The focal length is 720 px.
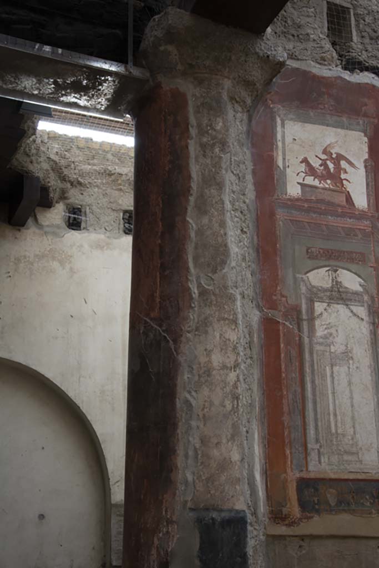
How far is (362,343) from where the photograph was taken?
289 centimetres

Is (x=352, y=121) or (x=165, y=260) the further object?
(x=352, y=121)

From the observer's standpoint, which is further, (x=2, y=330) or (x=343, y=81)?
(x=2, y=330)

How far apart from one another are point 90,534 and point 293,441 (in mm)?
3598

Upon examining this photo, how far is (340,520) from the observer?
8.59 ft

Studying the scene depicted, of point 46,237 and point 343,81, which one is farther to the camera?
point 46,237

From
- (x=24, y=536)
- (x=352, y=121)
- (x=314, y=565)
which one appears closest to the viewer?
(x=314, y=565)

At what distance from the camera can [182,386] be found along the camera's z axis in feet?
8.21

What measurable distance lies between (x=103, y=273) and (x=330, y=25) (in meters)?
3.56

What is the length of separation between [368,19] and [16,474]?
420 cm

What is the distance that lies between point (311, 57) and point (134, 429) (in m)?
1.83

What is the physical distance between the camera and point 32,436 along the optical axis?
581 centimetres

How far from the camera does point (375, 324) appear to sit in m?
2.95

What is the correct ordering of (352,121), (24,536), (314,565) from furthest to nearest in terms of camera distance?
(24,536), (352,121), (314,565)

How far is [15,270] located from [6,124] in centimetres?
141

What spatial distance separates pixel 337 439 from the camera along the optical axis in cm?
273

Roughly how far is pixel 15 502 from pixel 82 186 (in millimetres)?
2767

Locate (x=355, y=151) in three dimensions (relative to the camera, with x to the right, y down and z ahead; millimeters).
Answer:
(734, -583, 3180)

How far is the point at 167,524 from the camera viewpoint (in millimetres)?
2363

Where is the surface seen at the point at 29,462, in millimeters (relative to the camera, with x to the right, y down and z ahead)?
(-1274, 1426, 5750)

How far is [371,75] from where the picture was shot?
3322mm

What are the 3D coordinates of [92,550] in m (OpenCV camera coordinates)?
(-0.77, 2.12, 5.74)

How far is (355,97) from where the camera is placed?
3.26 metres
